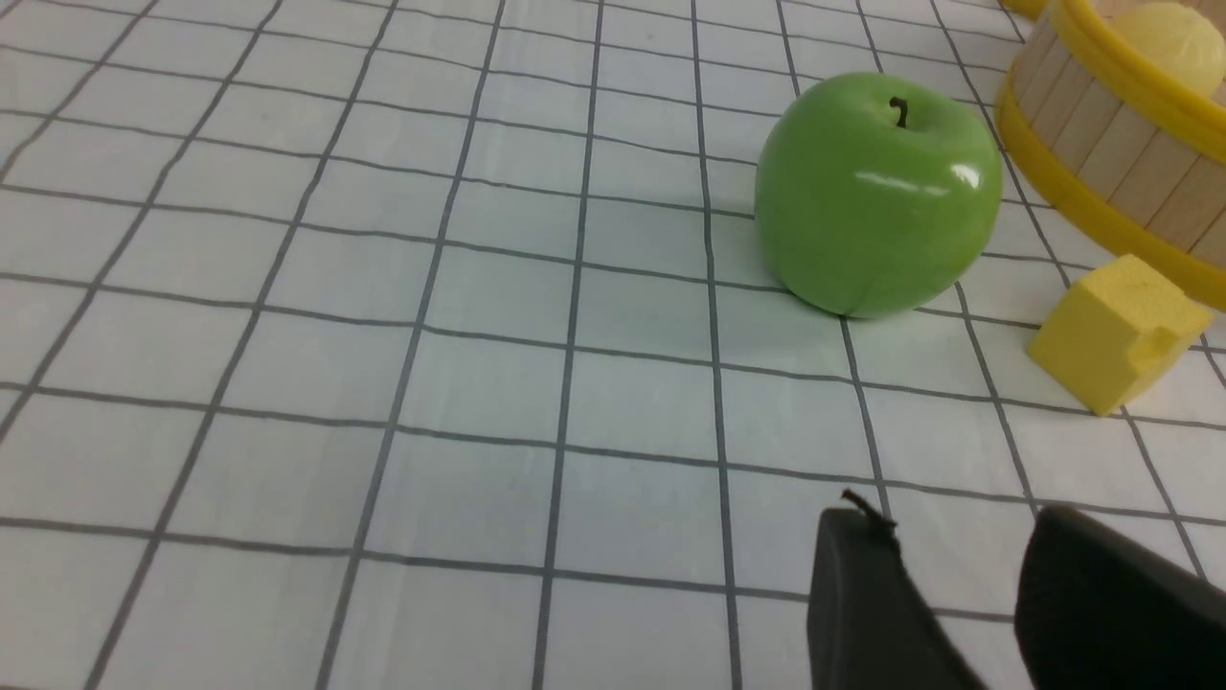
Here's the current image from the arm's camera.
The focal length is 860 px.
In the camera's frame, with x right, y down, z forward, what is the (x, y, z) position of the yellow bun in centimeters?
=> (24.0, -14.3, 38.1)
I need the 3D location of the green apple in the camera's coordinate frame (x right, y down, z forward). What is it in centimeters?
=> (7.9, -5.7, 26.2)
